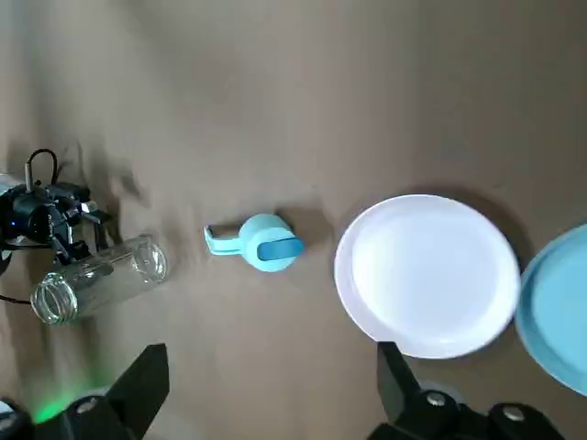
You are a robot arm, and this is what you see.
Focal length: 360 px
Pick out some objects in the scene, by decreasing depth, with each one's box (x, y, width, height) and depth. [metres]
1. light blue cup: [204, 214, 100, 58], 0.392 m
2. white plate: [335, 194, 185, 164], 0.384 m
3. blue plate: [515, 225, 72, 171], 0.345 m

